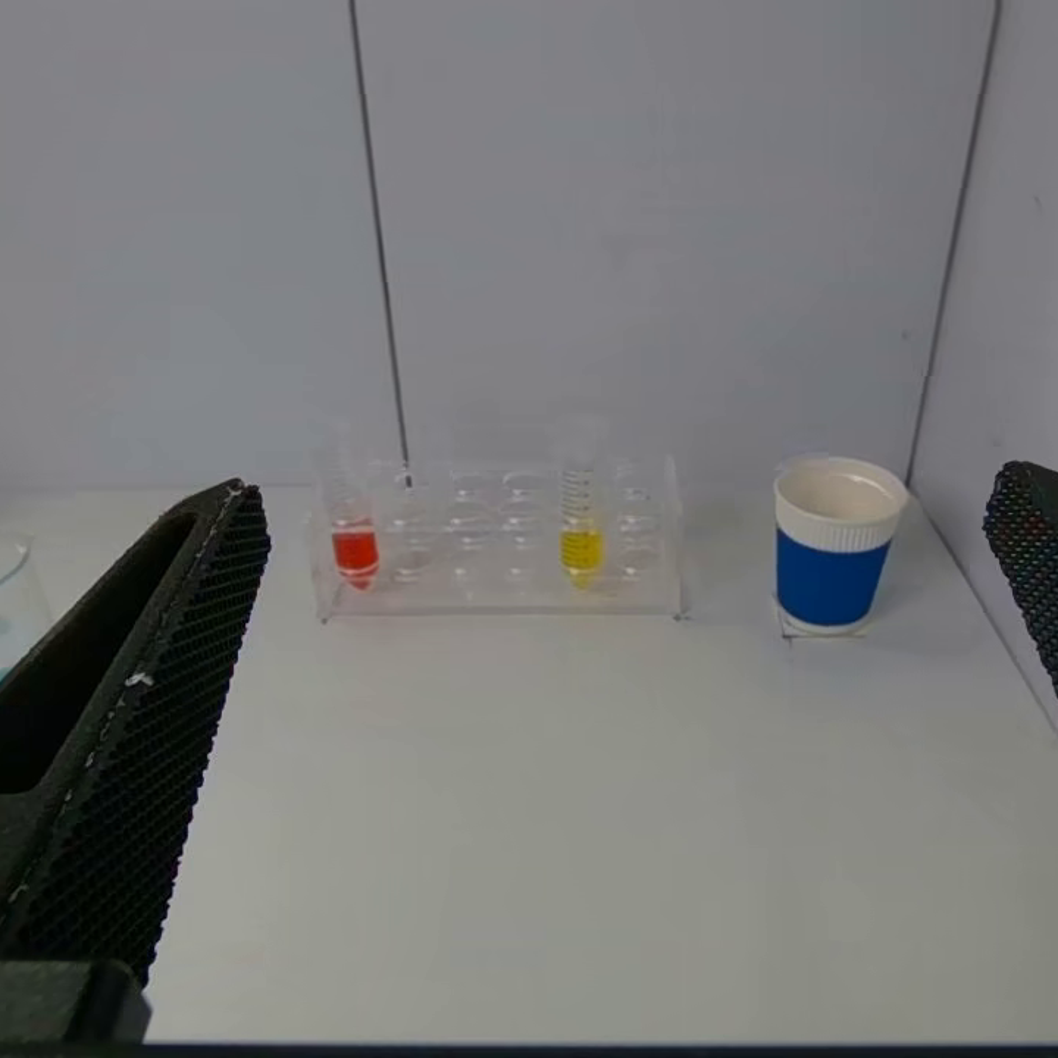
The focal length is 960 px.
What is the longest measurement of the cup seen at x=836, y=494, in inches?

4

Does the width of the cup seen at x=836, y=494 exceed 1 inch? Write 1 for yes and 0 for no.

1

